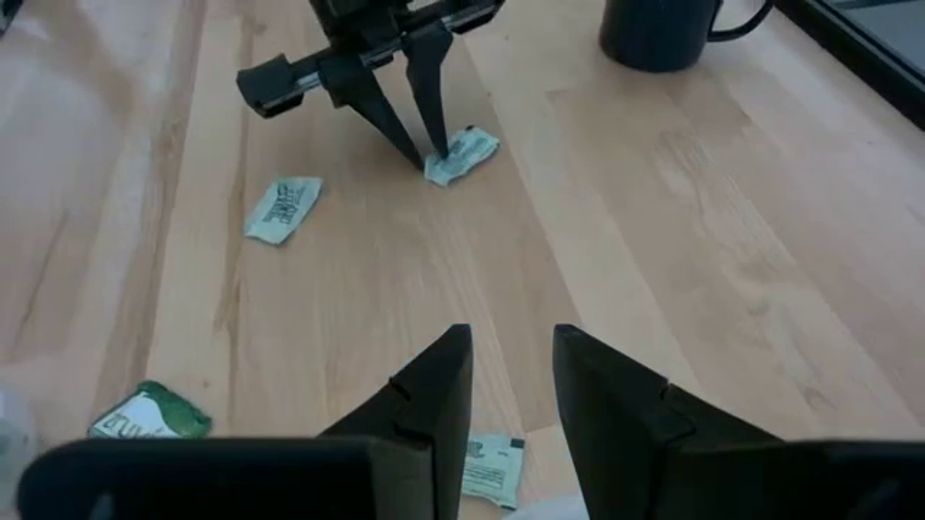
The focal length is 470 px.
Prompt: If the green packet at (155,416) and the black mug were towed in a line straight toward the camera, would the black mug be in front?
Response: No.

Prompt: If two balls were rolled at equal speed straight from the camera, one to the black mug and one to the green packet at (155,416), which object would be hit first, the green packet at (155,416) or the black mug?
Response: The green packet.

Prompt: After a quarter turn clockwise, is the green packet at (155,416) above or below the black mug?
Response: Above.

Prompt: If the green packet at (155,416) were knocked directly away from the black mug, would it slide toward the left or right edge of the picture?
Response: Left.

